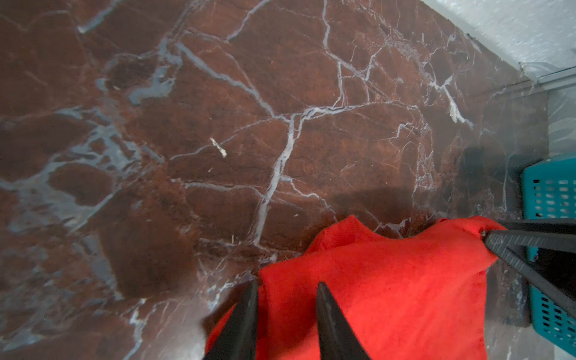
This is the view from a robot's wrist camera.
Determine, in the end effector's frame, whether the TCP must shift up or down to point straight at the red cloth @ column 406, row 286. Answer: down
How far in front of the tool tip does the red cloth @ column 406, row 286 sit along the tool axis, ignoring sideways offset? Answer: 2.4 centimeters
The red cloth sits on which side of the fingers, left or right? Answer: right
